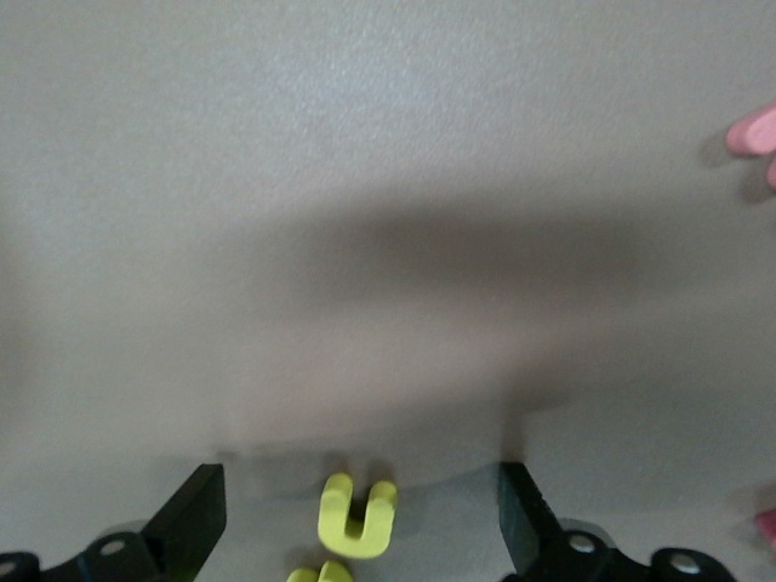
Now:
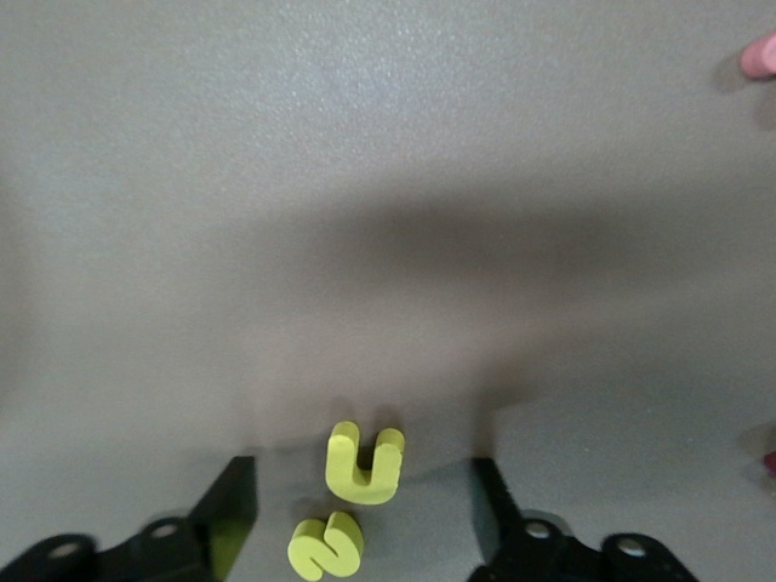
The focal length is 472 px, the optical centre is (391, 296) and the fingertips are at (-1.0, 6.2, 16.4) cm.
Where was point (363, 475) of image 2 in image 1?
[356, 528]
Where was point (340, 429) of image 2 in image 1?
[332, 483]
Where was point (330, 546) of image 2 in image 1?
out of view
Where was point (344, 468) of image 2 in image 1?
[337, 522]
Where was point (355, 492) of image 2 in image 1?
[347, 546]
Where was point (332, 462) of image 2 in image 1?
[325, 515]
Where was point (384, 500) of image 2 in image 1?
[376, 553]
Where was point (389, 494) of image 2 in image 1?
[382, 547]
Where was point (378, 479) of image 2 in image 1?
[370, 534]
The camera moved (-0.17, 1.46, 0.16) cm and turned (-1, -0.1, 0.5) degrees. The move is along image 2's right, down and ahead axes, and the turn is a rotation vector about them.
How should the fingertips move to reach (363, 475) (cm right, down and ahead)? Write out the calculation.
Match in image 1: (356, 528)
Lens distortion: small
With the camera's turn undone = (356, 528) rotated by (1, 0.1, -0.5) degrees = (359, 518)
Disparity in y = 518 − 475 = 43 px
Pixels from centre = 518 − 296 = 222 px
Depth = (focal length × move down − pixels from centre × move ahead) / disparity = (472 × 1.46 − 222 × 0.16) / 43 = (689.12 − 35.52) / 43 = 653.6 / 43 = 15.2 cm
Right of the camera = (x − centre x) × depth / focal length = (363 − 391) × 15.2 / 472 = -0.9 cm
Down from the camera = (y − centre y) × depth / focal length = (475 − 296) × 15.2 / 472 = 5.8 cm
From the fingertips = (right, down, depth) − fingertips = (-0.9, 5.8, 15.2) − (-1.0, 6.2, 16.4) = (0.1, -0.4, -1.2) cm
If I closed now, would that point be between the fingertips? yes
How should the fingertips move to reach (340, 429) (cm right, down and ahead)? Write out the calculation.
Match in image 1: (332, 483)
Lens distortion: small
With the camera's turn undone = (332, 483) rotated by (1, 0.1, -0.5) degrees = (335, 474)
Disparity in y = 474 − 429 = 45 px
Pixels from centre = 474 − 296 = 178 px
Depth = (focal length × move down − pixels from centre × move ahead) / disparity = (472 × 1.46 − 178 × 0.16) / 45 = (689.12 − 28.48) / 45 = 660.64 / 45 = 14.7 cm
Right of the camera = (x − centre x) × depth / focal length = (340 − 391) × 14.7 / 472 = -1.6 cm
Down from the camera = (y − centre y) × depth / focal length = (429 − 296) × 14.7 / 472 = 4.1 cm
From the fingertips = (right, down, depth) − fingertips = (-1.6, 4.1, 14.7) − (-1.0, 6.2, 16.4) = (-0.6, -2.1, -1.7) cm
If I closed now, would that point be between the fingertips? no
